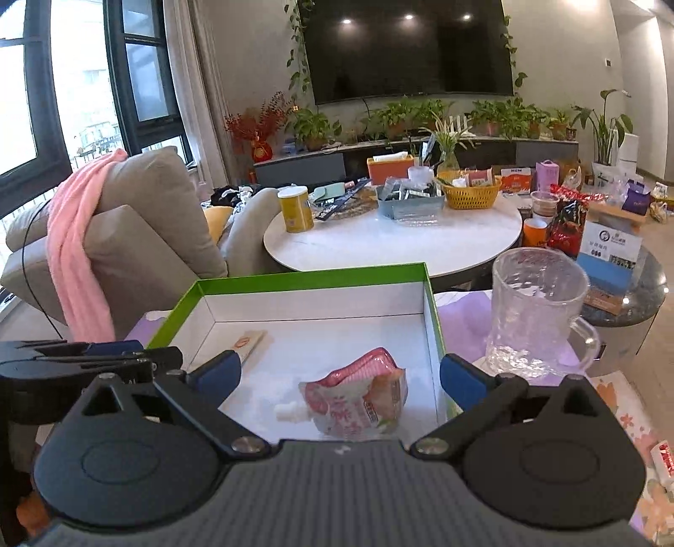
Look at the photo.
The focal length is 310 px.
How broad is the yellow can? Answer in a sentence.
The yellow can is approximately 3.1 in in width.
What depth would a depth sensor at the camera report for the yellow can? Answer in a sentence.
The estimated depth of the yellow can from the camera is 32.3 in.
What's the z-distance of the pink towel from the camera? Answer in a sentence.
The photo places the pink towel at a depth of 15.5 in.
